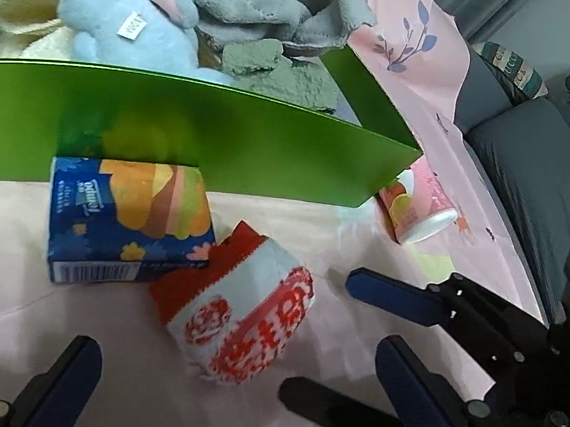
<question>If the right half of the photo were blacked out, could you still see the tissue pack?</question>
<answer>yes</answer>
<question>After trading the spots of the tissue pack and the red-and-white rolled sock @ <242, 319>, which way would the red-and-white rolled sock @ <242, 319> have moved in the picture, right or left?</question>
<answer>left</answer>
